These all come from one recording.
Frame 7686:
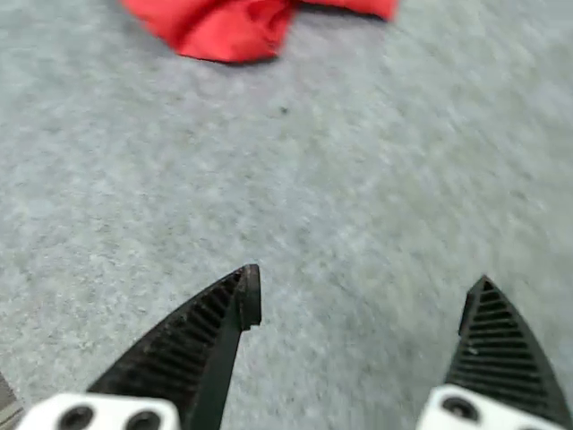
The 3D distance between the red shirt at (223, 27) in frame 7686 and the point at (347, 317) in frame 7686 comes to 18.9 centimeters.
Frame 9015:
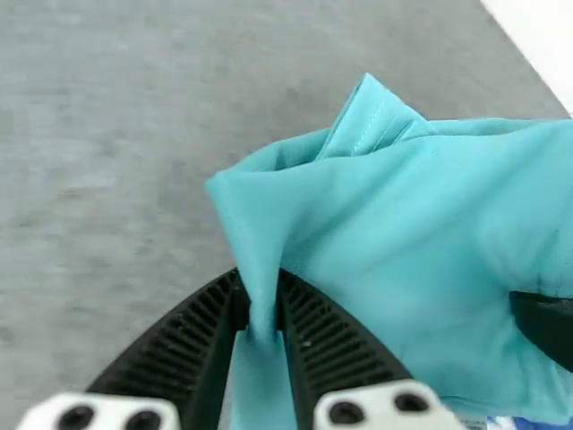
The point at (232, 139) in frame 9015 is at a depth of 31.3 centimeters.
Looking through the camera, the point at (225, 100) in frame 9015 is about 32.2 centimeters away.
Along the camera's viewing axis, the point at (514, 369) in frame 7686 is 8.6 centimeters out.
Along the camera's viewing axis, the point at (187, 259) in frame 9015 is 27.7 centimeters out.
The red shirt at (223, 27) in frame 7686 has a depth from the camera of 25.1 centimeters.
